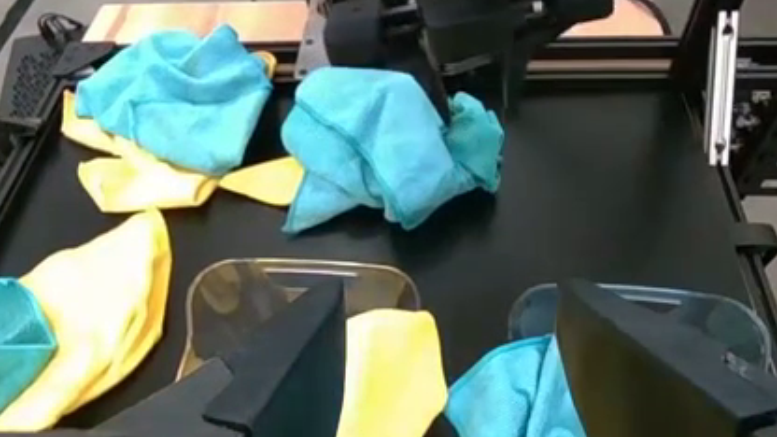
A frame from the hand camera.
Give the vertical distance between the gripper's pointing direction and the yellow towel at (395, 393) in the hand-mounted camera view. I need it in inches. No need to be exact. Answer in a sentence. In the gripper frame, the vertical correction needed to align with the yellow towel at (395, 393) is 7 in down.
left shift needed to align gripper with the yellow towel at (395, 393)? Yes.
how far forward along the tool axis is the yellow towel at (395, 393) relative to the finger tips
I need it in inches. No need to be exact. Answer in a sentence. Measured along the approach axis, the fingertips are short of the yellow towel at (395, 393) by 8 in.
